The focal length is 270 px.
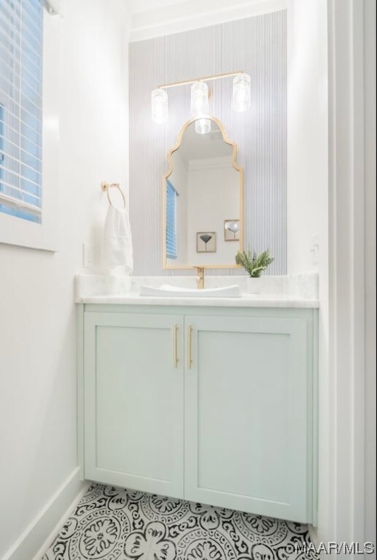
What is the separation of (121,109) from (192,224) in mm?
901

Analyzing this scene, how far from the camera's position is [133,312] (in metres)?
1.21

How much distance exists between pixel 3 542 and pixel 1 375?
54cm

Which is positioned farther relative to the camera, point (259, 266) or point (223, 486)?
point (259, 266)

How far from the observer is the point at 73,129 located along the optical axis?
4.22ft

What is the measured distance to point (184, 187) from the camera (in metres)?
1.78

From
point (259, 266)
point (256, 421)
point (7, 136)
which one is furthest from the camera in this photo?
point (259, 266)

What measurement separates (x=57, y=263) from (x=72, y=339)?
36cm

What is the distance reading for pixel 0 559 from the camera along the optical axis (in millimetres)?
881

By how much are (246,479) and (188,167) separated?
1.70 meters

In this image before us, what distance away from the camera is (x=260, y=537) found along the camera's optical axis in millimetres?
1085

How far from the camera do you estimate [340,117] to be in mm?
871

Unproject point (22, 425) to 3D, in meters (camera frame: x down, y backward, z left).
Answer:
(0.52, -0.98, 0.60)

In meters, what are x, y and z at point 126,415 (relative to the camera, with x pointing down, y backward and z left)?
(0.61, -1.21, 0.28)

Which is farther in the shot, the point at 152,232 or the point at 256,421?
the point at 152,232

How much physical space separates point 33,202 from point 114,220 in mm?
501

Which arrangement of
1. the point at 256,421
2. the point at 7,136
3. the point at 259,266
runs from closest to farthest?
the point at 7,136 < the point at 256,421 < the point at 259,266

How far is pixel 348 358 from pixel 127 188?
5.37 feet

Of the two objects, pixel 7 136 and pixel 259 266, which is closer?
pixel 7 136

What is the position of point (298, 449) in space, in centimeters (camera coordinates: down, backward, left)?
(65, -104, -42)

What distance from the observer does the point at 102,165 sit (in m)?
1.56

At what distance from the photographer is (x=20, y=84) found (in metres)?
0.97

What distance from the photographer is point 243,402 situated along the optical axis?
43.0 inches
